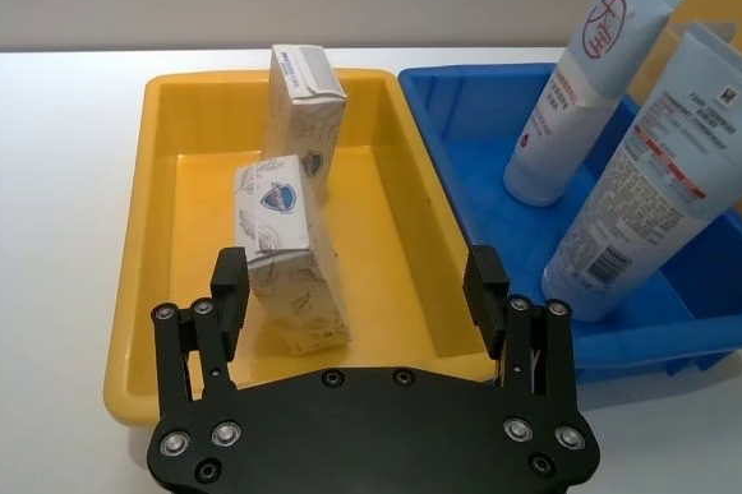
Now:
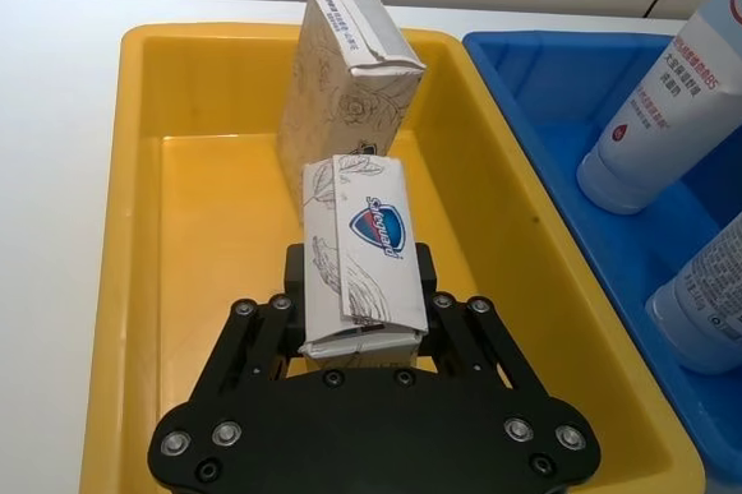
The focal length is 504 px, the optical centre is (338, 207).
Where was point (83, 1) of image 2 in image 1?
[122, 58]
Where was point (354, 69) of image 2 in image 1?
[294, 100]
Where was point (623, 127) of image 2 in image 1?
[526, 136]
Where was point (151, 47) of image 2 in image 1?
[165, 91]
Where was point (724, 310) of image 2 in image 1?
[578, 266]
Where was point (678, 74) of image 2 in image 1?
[556, 94]
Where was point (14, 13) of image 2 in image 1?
[73, 70]
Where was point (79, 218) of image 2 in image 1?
[116, 212]
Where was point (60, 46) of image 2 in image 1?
[105, 92]
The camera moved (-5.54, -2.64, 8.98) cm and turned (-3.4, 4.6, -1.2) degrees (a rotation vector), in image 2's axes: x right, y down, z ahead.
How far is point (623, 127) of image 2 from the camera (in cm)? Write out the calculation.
Same point in image 1: (526, 136)
Lens distortion: small
Corrected for the turn = (526, 136) rotated by (3.4, -4.6, 1.2) degrees = (484, 111)
Shift in x = 484 − 623 = -139 px
Pixels from centre = 484 − 338 = 146 px
Depth = (focal length × move right − pixels from centre × move ahead) / shift = (504 × (-5.54) − 146 × 8.98) / (-139) = (-2792.16 − 1311.08) / (-139) = -4103.24 / (-139) = 29.5 cm
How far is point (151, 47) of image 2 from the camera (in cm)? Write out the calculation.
Same point in image 1: (165, 91)
Lens distortion: small
Corrected for the turn = (165, 91) rotated by (3.4, -4.6, 1.2) degrees = (118, 51)
Shift in x = 118 − 151 = -33 px
Pixels from centre = 118 − 338 = -220 px
Depth = (focal length × move right − pixels from centre × move ahead) / shift = (504 × (-5.54) − (-220) × 8.98) / (-33) = (-2792.16 − (-1975.6)) / (-33) = -816.56 / (-33) = 24.7 cm
